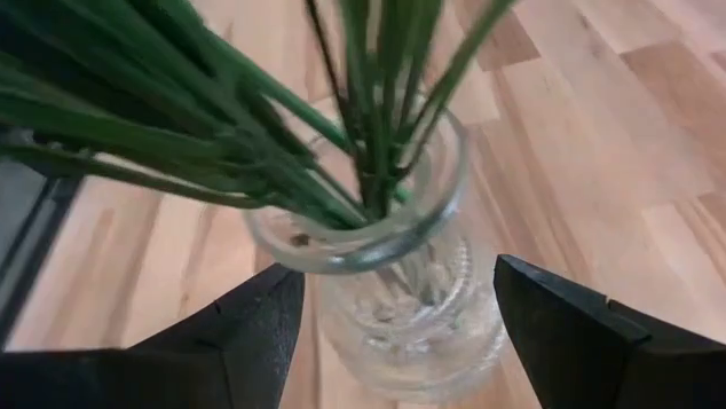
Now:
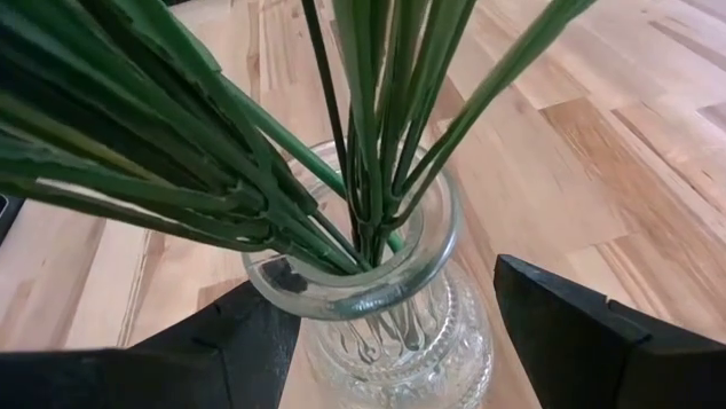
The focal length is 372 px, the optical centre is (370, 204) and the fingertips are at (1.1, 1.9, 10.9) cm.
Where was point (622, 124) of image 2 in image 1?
[721, 69]
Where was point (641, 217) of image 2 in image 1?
out of view
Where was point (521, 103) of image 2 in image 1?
[598, 47]
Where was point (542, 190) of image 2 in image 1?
[615, 142]
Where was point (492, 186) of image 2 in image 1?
[559, 135]
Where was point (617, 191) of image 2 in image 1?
[706, 144]
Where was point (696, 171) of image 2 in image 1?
out of view
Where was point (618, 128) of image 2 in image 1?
[716, 74]
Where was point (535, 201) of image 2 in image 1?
[607, 152]
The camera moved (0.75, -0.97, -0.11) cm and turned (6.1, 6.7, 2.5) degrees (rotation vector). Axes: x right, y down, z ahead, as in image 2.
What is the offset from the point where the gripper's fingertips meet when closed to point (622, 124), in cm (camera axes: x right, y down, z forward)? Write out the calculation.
In image 1: (721, 69)
Lens distortion: small
Without the rotation = (721, 69) rotated by (-6.1, -6.7, -2.5) degrees = (633, 110)
Shift in y = 110 - 124 = -14 px
Pixels from centre = 110 - 204 = -94 px
Depth = (focal length * move down - pixels from centre * move ahead) / shift = (372 * (-0.97) - (-94) * (-0.11)) / (-14) = (-360.84 - 10.34) / (-14) = -371.18 / (-14) = 26.5 cm
Right of the camera ≈ 18.2 cm
Down from the camera ≈ -5.8 cm
Offset = (right, down, depth) - fingertips = (18.2, -5.8, 26.5) - (1.1, 1.9, 10.9) = (17.1, -7.7, 15.6) cm
Between the fingers? no
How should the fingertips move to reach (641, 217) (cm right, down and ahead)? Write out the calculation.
In image 1: out of view, so can't triangulate
Depth by eye ≈ 21.1 cm
Right of the camera ≈ 15.6 cm
Down from the camera ≈ 0.7 cm
Offset = (right, down, depth) - fingertips = (15.6, 0.7, 21.1) - (1.1, 1.9, 10.9) = (14.5, -1.2, 10.2) cm
Between the fingers? no
